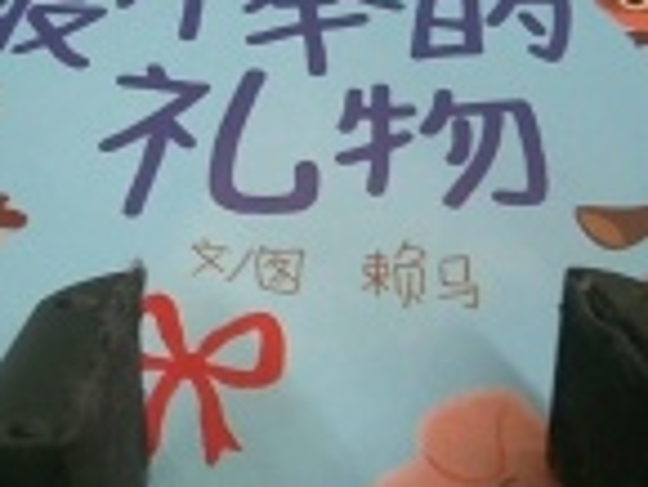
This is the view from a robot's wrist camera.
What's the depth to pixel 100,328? 7.9 cm.
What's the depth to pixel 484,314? 12.1 cm.
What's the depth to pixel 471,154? 13.6 cm.
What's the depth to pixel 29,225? 12.9 cm.
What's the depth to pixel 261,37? 15.0 cm.
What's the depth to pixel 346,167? 13.5 cm.
